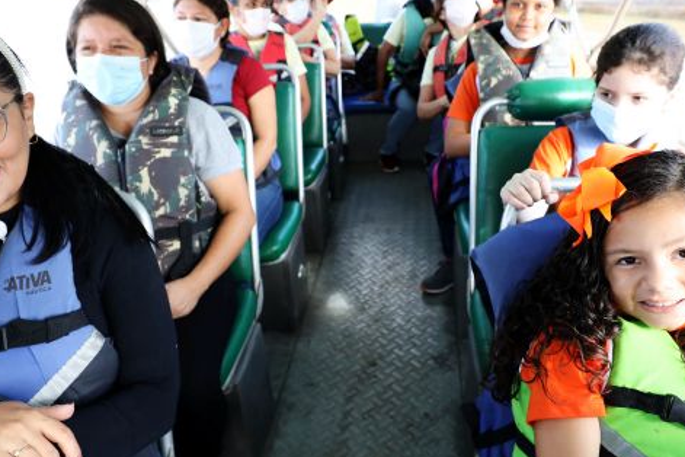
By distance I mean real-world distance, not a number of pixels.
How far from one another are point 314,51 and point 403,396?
9.88 ft

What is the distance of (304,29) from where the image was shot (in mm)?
5074

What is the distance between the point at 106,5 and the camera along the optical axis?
185 centimetres

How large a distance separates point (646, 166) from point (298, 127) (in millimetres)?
2283

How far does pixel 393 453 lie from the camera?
7.31 ft

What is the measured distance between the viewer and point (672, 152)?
1.17m

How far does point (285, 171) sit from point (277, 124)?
0.24 meters

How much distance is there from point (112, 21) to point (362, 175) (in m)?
3.60

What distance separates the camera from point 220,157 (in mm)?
2027

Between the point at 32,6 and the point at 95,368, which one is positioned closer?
the point at 95,368

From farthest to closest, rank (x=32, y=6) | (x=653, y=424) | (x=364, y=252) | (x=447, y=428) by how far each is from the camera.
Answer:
(x=32, y=6) > (x=364, y=252) > (x=447, y=428) > (x=653, y=424)

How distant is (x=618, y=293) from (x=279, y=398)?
1726mm

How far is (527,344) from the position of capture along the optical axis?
1.18 meters

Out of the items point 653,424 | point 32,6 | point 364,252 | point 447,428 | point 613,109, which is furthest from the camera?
point 32,6

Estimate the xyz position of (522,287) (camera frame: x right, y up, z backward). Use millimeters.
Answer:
(393, -131, -1310)

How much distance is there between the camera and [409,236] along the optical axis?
13.5 ft

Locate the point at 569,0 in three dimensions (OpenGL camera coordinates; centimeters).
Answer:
(116, 116, -319)

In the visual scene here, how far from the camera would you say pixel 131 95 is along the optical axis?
6.23 feet

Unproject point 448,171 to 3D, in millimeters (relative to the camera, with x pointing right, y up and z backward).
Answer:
(553, 293, -3169)

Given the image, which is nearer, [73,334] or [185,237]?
[73,334]

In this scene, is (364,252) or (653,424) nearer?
(653,424)

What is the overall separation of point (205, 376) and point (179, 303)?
244 mm

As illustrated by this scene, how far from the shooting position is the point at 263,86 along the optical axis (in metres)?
2.99
